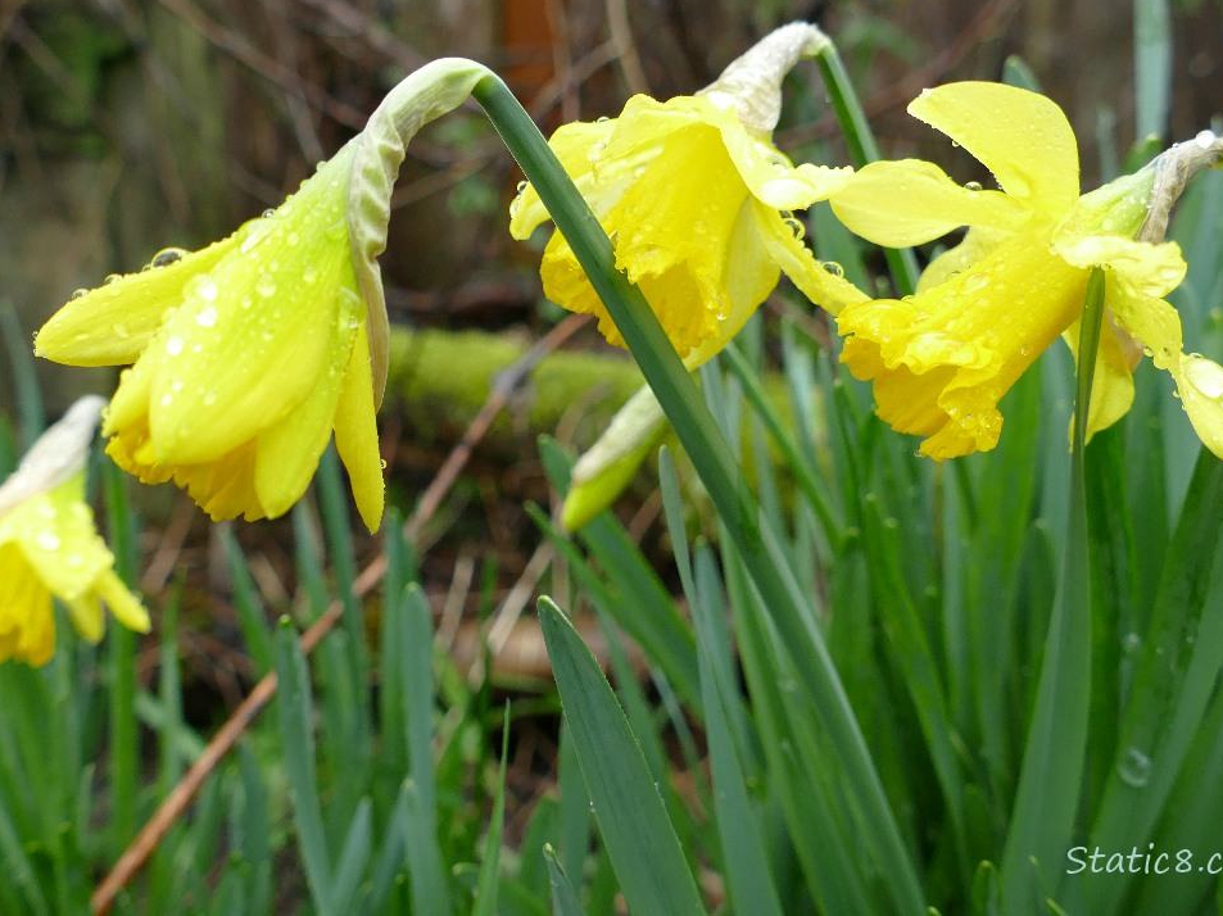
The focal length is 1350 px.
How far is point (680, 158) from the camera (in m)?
0.235
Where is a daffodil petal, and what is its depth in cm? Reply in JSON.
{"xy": [248, 339], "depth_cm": 21.7}
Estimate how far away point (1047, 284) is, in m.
0.231
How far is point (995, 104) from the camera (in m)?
0.233
